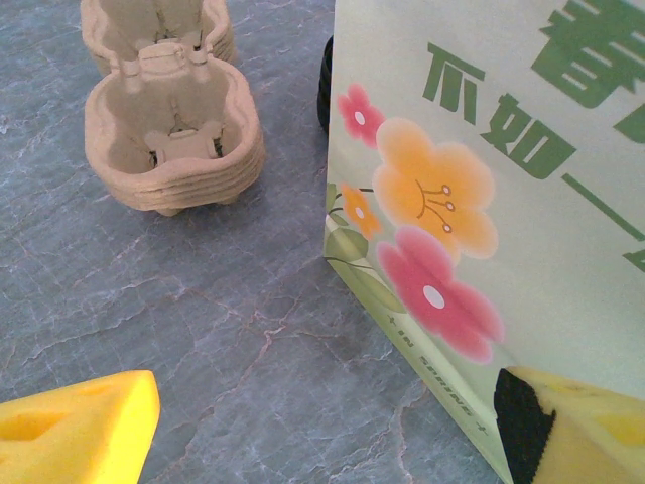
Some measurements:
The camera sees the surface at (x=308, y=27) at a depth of 40.6 cm.
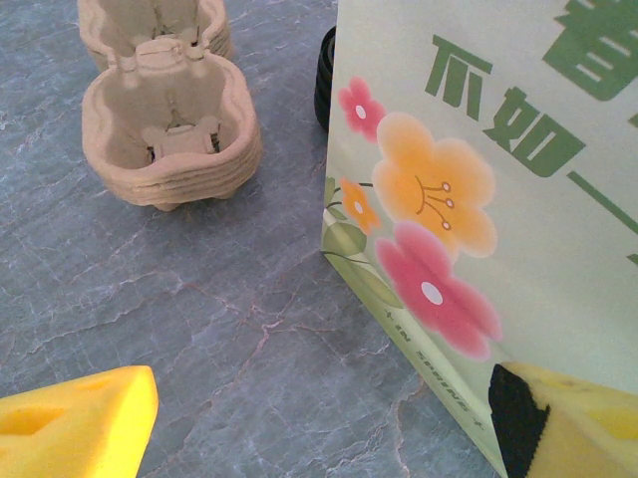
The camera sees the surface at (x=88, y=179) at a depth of 30.2 cm.
